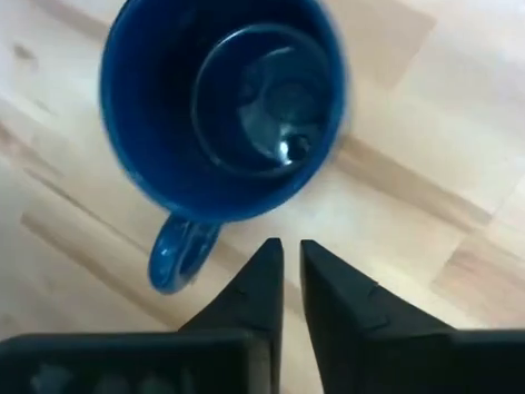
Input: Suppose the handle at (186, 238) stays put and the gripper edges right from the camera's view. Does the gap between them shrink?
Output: no
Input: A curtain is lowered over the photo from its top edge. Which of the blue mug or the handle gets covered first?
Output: the blue mug
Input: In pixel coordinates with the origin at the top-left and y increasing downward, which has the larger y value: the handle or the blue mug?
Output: the handle
